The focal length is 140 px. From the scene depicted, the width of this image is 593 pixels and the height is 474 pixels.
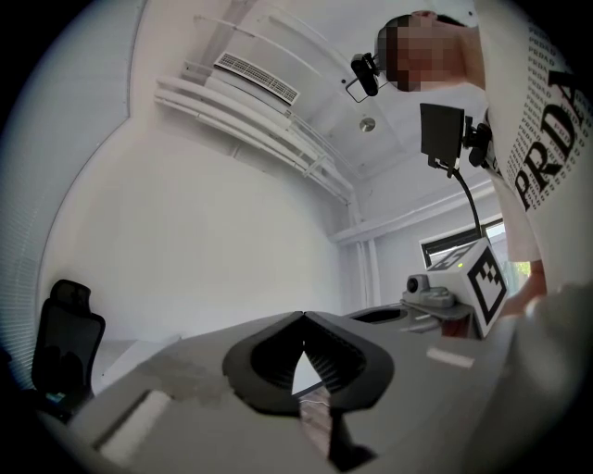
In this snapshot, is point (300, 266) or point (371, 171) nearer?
point (300, 266)

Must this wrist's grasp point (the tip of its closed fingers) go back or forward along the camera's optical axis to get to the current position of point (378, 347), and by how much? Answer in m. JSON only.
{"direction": "back", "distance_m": 0.062}

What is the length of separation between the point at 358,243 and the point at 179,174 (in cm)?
237.1

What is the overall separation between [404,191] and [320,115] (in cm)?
157.9

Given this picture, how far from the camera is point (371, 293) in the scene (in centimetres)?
171.9

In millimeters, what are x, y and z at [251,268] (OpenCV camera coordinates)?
(-441, 292, 1259)

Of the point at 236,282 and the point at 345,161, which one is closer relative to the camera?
the point at 236,282

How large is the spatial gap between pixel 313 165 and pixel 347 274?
5.639 feet

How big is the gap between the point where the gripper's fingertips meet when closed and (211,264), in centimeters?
120.4

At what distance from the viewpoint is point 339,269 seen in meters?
2.079

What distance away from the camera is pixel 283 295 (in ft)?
4.523

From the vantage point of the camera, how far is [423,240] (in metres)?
1.482

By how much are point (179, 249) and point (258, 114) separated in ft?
4.827

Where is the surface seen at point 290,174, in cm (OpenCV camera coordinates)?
(-12.1, -95.3, 198.4)

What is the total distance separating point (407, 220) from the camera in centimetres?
146.1

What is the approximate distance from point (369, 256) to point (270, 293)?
1445 mm

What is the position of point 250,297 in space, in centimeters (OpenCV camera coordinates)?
(-43.3, 54.2, 117.4)

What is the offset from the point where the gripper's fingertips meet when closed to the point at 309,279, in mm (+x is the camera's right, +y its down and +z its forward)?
(131, 450, 1553)

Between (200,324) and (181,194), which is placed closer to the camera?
(200,324)

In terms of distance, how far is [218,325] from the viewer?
0.934 meters

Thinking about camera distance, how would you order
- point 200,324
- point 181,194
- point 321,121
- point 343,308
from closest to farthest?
point 200,324 < point 181,194 < point 321,121 < point 343,308

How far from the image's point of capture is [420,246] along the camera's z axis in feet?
4.920

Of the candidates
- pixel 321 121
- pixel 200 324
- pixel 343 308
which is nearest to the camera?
pixel 200 324

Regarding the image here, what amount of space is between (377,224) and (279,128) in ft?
5.236

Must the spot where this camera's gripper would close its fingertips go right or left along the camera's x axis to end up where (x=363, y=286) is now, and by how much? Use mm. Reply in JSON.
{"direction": "right", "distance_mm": 896}

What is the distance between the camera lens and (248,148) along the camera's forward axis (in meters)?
1.623

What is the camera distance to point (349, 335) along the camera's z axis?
6.1cm
